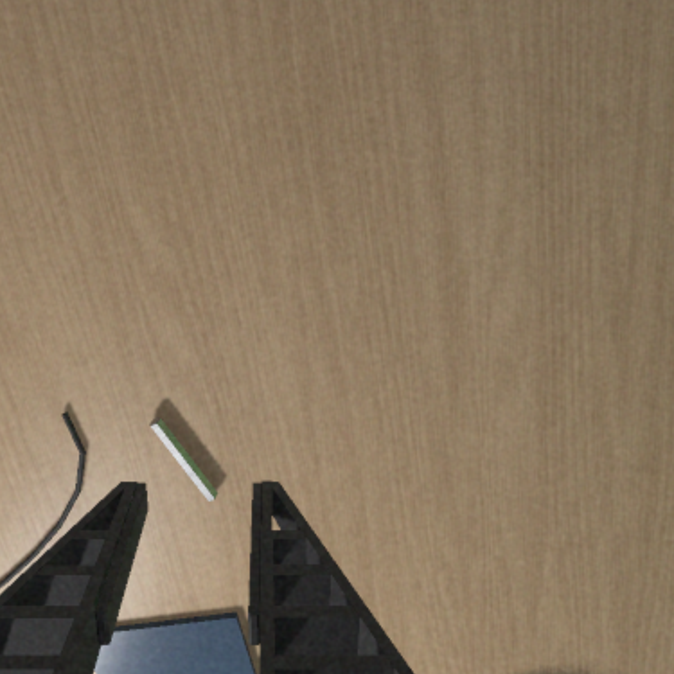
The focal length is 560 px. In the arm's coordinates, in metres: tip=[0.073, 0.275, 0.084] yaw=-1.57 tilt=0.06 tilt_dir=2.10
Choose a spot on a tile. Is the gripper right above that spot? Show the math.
Tile: at (178, 664)
Going straight down, the gripper lands at: (243, 305)
Offset right in the picture ≈ -0.038 m
Offset up in the picture ≈ -0.213 m
Picture right, in the arm's axes = (cos(yaw), sin(yaw)) = (cos(-1.57), sin(-1.57)) = (0.001, -1.000)
Picture up, in the arm's axes = (-sin(yaw), cos(yaw)) = (1.000, 0.001)
Move = offset right × picture right + offset up × picture up = -0.038 × (0.001, -1.000) + (-0.213) × (1.000, 0.001) = (-0.213, 0.038) m
Target = tip + move = (0.073, 0.275) + (-0.213, 0.038) = (-0.140, 0.313) m
Distance to move = √((-0.213)² + 0.038²) = 0.216 m
Lined up (within 0.02 m)? 0.216 ≥ 0.02, so no
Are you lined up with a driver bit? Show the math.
Driver bit: at (184, 459)
Going straight down, the gripper lands at: (243, 305)
Offset right in the picture ≈ -0.028 m
Offset up in the picture ≈ -0.075 m
Picture right, in the arm's axes = (cos(yaw), sin(yaw)) = (cos(-1.57), sin(-1.57)) = (0.001, -1.000)
Picture up, in the arm's axes = (-sin(yaw), cos(yaw)) = (1.000, 0.001)
Move = offset right × picture right + offset up × picture up = -0.028 × (0.001, -1.000) + (-0.075) × (1.000, 0.001) = (-0.075, 0.028) m
Target = tip + move = (0.073, 0.275) + (-0.075, 0.028) = (-0.002, 0.303) m
Distance to move = √((-0.075)² + 0.028²) = 0.080 m
Lined up (within 0.02 m)? 0.080 ≥ 0.02, so no
